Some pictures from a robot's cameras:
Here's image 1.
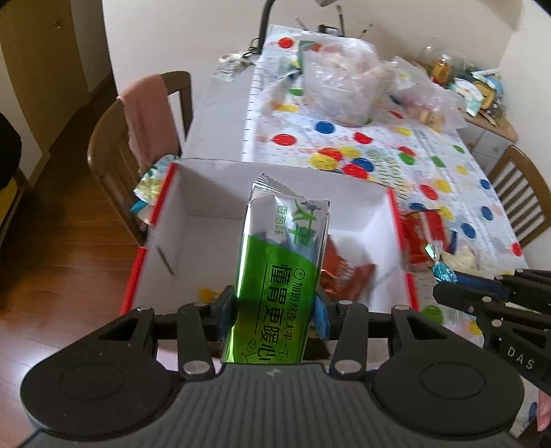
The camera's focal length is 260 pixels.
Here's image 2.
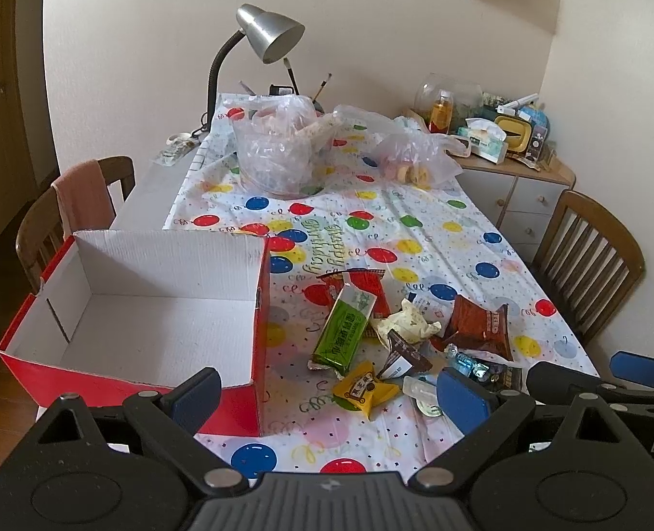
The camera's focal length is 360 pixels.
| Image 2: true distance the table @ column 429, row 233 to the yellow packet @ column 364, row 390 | 15.1 inches. |
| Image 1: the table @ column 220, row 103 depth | 21.1 inches. |
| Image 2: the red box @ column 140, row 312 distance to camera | 16.7 inches. |
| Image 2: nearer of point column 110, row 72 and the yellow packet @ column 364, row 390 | The yellow packet @ column 364, row 390. |
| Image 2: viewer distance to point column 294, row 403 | 14.0 inches. |
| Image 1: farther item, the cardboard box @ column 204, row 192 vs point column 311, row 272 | The cardboard box @ column 204, row 192. |
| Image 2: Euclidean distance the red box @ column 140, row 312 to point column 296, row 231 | 11.5 inches. |
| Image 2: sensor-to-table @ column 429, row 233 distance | 25.7 inches. |
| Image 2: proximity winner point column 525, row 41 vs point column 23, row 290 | Point column 525, row 41. |
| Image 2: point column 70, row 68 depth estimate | 31.1 inches. |
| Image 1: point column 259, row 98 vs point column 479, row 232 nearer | Point column 479, row 232. |
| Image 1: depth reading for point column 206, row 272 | 12.4 inches. |
